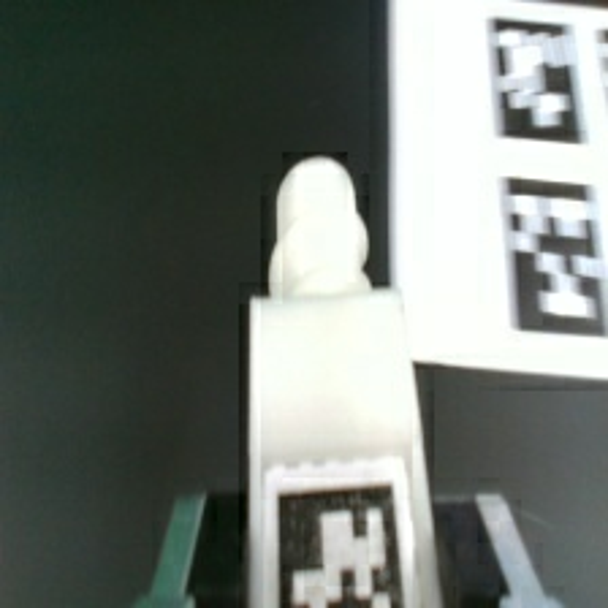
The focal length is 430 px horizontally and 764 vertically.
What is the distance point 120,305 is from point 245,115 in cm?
7.6

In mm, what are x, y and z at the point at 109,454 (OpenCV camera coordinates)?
(-76, 34, 165)

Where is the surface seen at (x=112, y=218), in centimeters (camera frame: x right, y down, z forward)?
(-8.7, -2.0, 19.1)

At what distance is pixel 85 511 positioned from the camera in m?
0.160

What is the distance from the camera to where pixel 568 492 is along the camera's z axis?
16.8 centimetres

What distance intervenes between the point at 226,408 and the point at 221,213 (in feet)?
0.171

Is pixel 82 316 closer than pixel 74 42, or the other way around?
pixel 82 316

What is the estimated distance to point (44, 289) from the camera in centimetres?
18.1

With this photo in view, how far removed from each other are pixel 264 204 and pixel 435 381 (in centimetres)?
8.7

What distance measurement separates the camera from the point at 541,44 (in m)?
0.225

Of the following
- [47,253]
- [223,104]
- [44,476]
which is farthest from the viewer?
[223,104]

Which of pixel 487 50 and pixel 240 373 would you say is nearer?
pixel 240 373

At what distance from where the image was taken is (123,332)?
17.8 cm

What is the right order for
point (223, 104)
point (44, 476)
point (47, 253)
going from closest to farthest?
point (44, 476) → point (47, 253) → point (223, 104)

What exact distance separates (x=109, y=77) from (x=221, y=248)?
0.260ft

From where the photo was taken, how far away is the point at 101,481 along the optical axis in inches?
6.41

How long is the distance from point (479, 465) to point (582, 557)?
0.136 feet

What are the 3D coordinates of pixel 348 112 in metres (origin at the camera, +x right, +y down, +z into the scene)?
(0.020, -0.052, 0.211)

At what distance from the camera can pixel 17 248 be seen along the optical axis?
18.6 cm

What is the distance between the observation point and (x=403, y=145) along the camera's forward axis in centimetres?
20.7

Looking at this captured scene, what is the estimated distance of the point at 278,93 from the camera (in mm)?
212

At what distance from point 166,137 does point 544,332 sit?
0.176 meters
